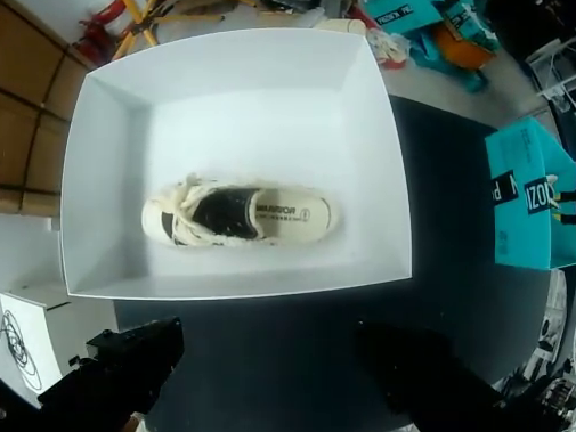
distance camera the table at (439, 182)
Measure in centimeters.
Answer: 37.6 cm.
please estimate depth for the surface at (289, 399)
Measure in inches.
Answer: 12.6 in.
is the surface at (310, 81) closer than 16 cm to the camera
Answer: No.
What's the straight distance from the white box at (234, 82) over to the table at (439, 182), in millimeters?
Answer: 388 mm.
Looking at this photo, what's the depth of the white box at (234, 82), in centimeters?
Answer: 32.8 cm.
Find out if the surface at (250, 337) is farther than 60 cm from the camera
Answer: No.
